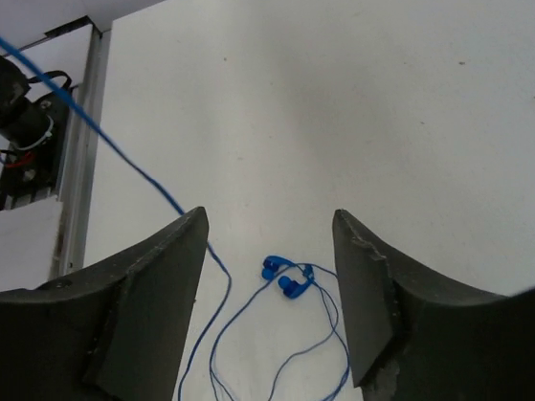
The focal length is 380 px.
1. distance from fingertips to the headphones, in inches?
8.1in.
